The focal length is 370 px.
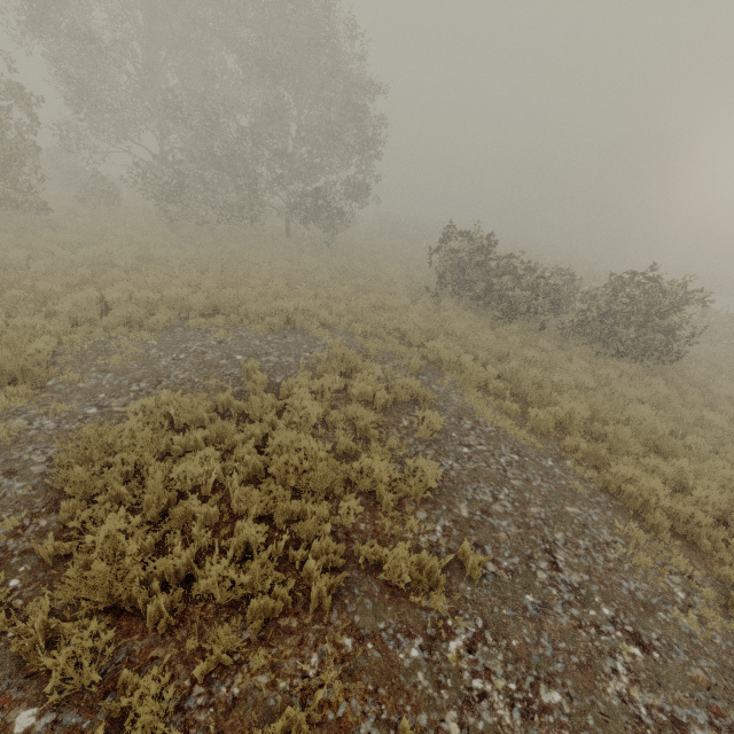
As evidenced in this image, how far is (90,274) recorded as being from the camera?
1115 cm

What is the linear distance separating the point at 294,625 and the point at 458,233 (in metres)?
15.0

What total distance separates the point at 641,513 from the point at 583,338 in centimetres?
933

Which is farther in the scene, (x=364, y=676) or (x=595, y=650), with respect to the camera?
(x=595, y=650)

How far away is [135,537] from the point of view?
417cm

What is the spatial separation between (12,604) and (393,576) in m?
4.09

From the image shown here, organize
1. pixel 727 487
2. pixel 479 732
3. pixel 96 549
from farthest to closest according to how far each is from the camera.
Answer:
pixel 727 487 → pixel 96 549 → pixel 479 732

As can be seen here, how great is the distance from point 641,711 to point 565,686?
2.57ft

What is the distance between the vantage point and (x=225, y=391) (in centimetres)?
787

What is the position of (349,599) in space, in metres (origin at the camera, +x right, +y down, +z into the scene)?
(-0.21, 2.79, 4.41)

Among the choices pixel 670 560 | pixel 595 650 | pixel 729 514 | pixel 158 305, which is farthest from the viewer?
pixel 158 305

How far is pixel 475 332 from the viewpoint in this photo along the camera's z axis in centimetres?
1379

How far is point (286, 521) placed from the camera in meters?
5.16

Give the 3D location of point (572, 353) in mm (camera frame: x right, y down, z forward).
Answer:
(7446, -477, 13273)

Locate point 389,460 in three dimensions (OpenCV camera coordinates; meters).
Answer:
(0.38, 1.58, 6.20)

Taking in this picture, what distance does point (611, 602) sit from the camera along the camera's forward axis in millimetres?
4984

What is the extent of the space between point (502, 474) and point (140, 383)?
7.51 m

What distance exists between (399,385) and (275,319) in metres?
4.45

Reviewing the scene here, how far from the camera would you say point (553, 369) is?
1066 centimetres

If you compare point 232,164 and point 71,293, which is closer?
point 71,293

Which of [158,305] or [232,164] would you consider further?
[232,164]

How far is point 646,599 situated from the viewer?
512 cm
